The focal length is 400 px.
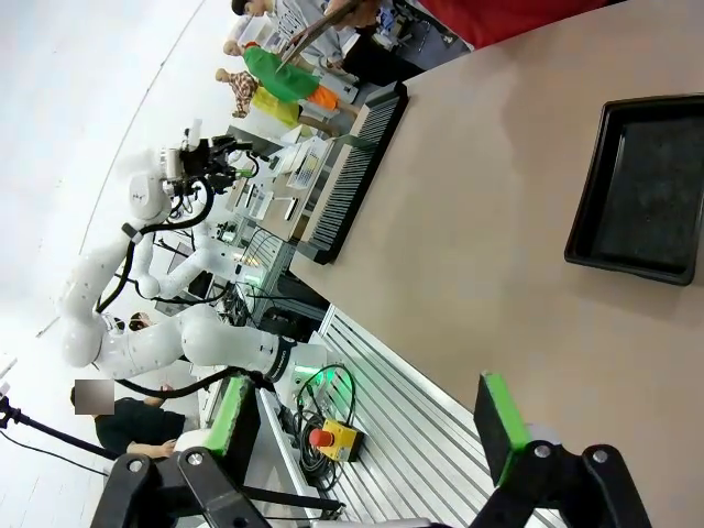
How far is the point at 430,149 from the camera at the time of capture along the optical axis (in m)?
0.719

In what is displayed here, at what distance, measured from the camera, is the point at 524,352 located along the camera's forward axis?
1.255 feet

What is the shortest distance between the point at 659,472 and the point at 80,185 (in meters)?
5.940

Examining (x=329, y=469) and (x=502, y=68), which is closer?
(x=502, y=68)

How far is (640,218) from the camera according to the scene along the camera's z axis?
295 millimetres

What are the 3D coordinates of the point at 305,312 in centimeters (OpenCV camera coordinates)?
(-26.8, 22.6, 218.8)

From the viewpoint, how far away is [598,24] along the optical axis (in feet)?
1.338

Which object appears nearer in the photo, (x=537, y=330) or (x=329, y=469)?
(x=537, y=330)

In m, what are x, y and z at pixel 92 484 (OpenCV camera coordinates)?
(-1.992, 1.623, 2.244)

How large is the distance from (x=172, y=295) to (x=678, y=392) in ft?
6.673

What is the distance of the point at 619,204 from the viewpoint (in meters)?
0.321

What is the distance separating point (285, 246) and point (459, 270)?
1.623 m

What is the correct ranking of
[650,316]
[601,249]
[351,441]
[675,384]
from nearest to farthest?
[675,384] < [650,316] < [601,249] < [351,441]

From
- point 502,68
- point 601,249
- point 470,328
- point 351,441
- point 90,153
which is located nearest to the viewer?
point 601,249

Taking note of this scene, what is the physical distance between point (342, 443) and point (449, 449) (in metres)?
0.269

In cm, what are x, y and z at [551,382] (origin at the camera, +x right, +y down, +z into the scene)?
(19.0, 10.5, 33.8)

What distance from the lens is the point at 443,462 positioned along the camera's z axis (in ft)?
1.947

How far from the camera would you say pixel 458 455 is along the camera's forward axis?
576 mm

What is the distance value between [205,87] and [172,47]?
2.575 feet

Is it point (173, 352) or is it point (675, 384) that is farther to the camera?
point (173, 352)

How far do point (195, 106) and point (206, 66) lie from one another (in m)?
0.589

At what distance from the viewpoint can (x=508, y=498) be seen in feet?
0.258

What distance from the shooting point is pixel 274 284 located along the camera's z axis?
6.875 feet
